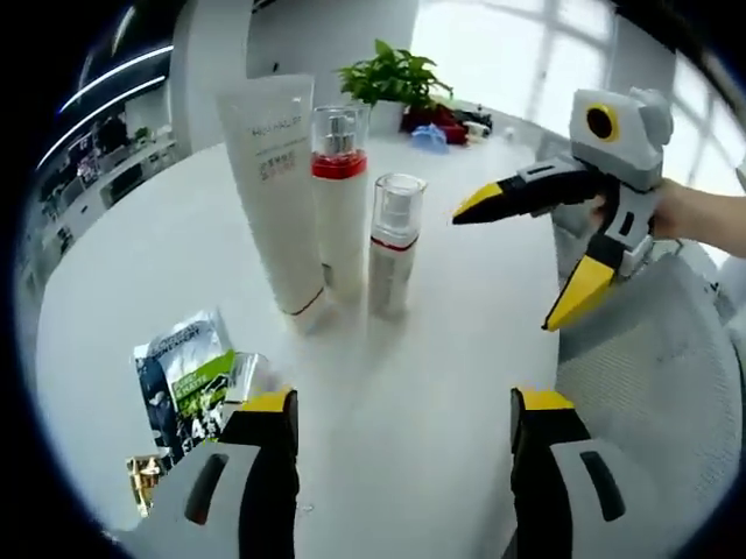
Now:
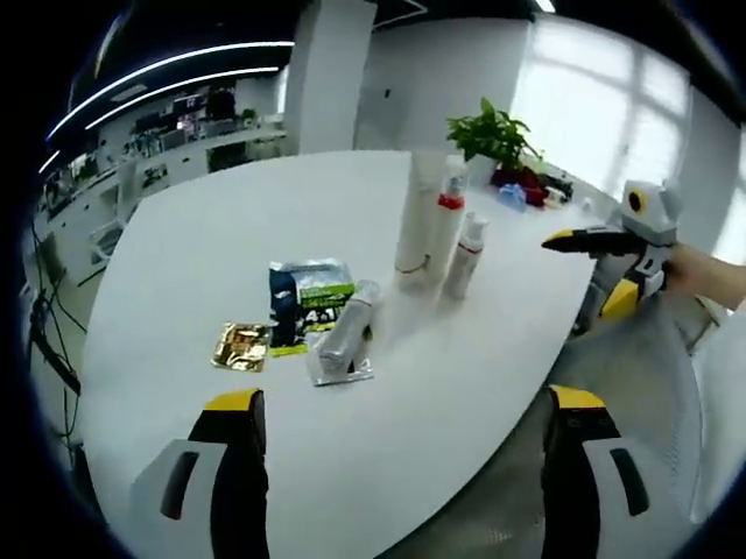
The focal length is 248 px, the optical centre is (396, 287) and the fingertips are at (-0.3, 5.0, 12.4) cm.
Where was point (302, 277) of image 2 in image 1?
[170, 361]
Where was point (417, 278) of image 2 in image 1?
[324, 305]
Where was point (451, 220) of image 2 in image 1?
[349, 198]
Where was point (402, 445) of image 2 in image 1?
out of view
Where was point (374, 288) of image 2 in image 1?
[258, 363]
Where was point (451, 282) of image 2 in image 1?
[378, 300]
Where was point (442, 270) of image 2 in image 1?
[358, 279]
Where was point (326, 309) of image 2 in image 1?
[210, 411]
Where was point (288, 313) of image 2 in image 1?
[172, 431]
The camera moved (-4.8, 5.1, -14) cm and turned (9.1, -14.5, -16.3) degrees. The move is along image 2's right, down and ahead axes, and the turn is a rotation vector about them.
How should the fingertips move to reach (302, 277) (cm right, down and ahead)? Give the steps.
Match in image 1: (170, 361)
Lens distortion: noticeable, but triangulation still works here
Corrected for the turn = (170, 361) rotated by (-9.1, 14.5, 16.3) degrees = (245, 338)
Shift in y = 338 - 277 = 61 px
Pixels from centre = 338 - 287 = 51 px
Depth = (focal length * move down - pixels from centre * move ahead) / shift = (248 * 5.1 - 51 * (-14)) / 61 = (1264.8 - (-714)) / 61 = 1978.8 / 61 = 32.4 cm
Right of the camera: about -13.0 cm
Down from the camera: about -1.3 cm
Offset = (right, down, depth) - fingertips = (-13.0, -1.3, 32.4) - (-0.3, 5.0, 12.4) = (-12.7, -6.3, 20.0) cm
Would closing now pinch that exact spot? no
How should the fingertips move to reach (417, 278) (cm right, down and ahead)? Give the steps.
Match in image 1: (324, 305)
Lens distortion: small
Corrected for the turn = (324, 305) rotated by (-9.1, 14.5, 16.3) degrees = (380, 332)
Shift in y = 332 - 278 = 54 px
Pixels from centre = 332 - 287 = 45 px
Depth = (focal length * move down - pixels from centre * move ahead) / shift = (248 * 5.1 - 45 * (-14)) / 54 = (1264.8 - (-630)) / 54 = 1894.8 / 54 = 35.1 cm
Right of the camera = (x - centre x) * depth / focal length = (417 - 396) * 35.1 / 248 = 3.0 cm
Down from the camera = (y - centre y) * depth / focal length = (278 - 287) * 35.1 / 248 = -1.3 cm
Offset = (right, down, depth) - fingertips = (3.0, -1.3, 35.1) - (-0.3, 5.0, 12.4) = (3.3, -6.3, 22.7) cm
Would closing now pinch that exact spot? no
